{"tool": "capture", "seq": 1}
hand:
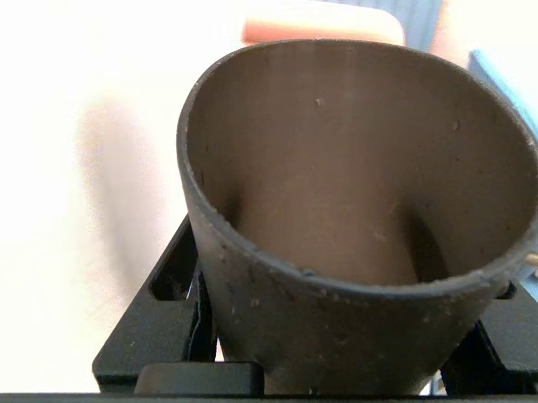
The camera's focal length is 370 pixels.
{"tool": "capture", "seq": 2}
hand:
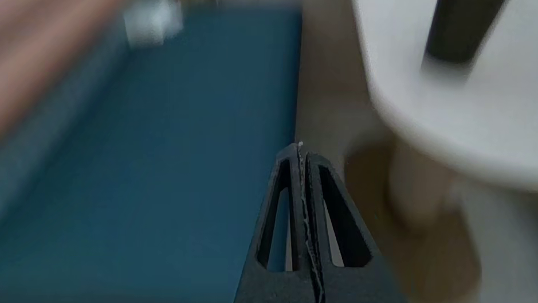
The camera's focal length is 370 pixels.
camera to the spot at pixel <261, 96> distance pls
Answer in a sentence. I'd say 92.5 centimetres.
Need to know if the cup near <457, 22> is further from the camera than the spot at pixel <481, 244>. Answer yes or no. No.
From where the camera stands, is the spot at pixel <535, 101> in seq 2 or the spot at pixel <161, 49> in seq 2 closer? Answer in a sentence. The spot at pixel <535, 101> in seq 2 is closer to the camera.
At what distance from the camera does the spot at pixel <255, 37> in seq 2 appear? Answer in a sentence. The depth is 115.4 centimetres.
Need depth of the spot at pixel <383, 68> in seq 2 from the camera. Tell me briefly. About 47.8 centimetres from the camera.
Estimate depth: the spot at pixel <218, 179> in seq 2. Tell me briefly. 71.3 centimetres from the camera.
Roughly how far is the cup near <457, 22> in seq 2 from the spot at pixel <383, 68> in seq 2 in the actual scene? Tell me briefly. approx 9.3 centimetres
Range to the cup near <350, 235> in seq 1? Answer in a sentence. I'd say 12.8 centimetres.
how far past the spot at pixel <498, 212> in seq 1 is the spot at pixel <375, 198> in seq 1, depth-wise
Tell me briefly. 4.3 centimetres, approximately.
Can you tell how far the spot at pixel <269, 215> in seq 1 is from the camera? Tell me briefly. Around 12.5 centimetres.
